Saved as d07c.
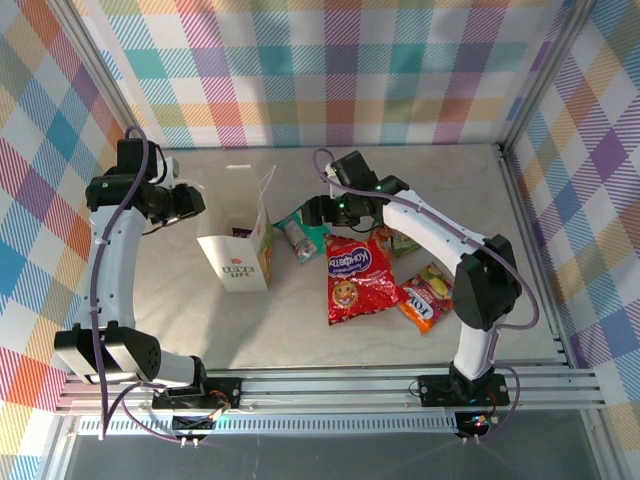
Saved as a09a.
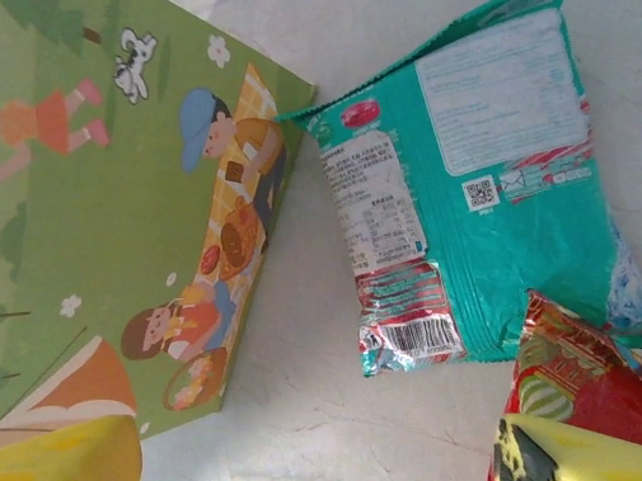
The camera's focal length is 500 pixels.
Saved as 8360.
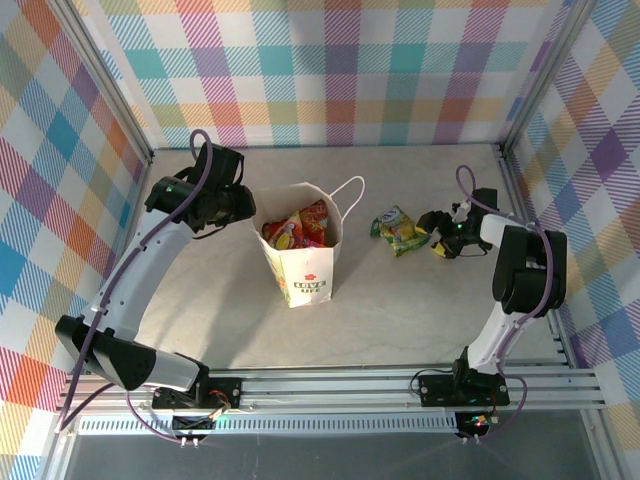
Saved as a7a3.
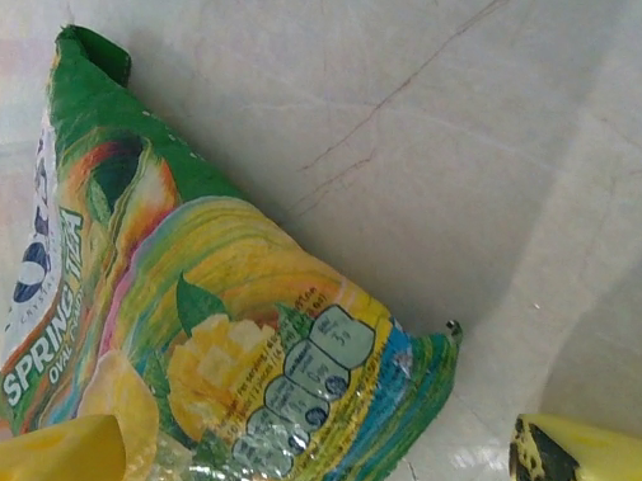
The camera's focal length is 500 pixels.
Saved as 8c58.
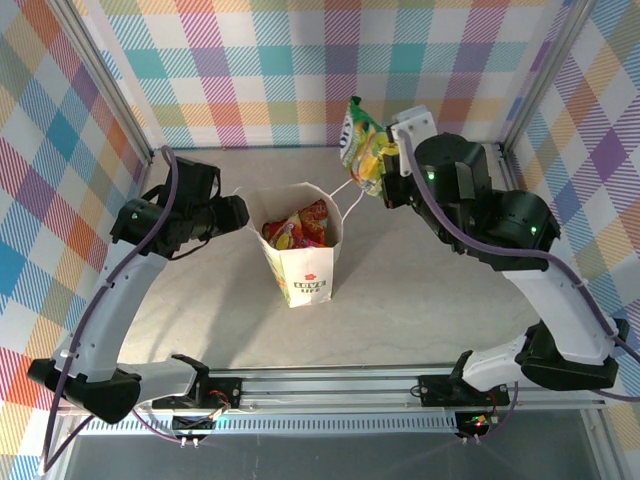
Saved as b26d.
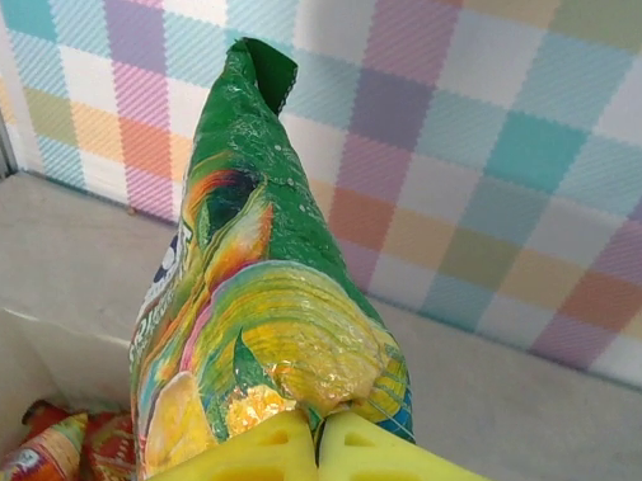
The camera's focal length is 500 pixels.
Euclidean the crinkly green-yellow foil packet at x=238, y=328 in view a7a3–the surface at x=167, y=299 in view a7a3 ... 19 mm
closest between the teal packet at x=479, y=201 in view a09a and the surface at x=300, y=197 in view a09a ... the teal packet at x=479, y=201 in view a09a
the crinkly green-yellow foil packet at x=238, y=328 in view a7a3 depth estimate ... 95 mm
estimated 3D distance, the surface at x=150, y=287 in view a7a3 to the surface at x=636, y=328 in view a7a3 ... 89 mm
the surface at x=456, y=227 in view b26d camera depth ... 683 mm
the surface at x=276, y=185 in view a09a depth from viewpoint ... 275 mm
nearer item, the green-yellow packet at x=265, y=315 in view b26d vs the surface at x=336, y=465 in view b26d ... the surface at x=336, y=465 in view b26d
